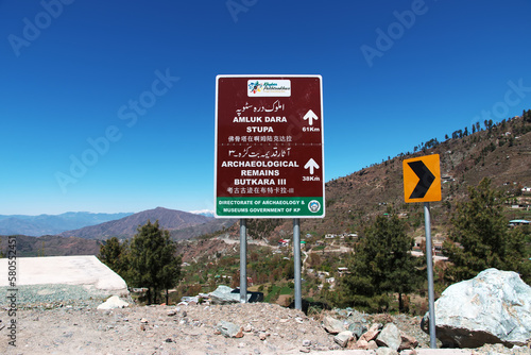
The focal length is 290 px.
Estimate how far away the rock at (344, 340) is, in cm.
482.0
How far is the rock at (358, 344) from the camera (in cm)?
466.8
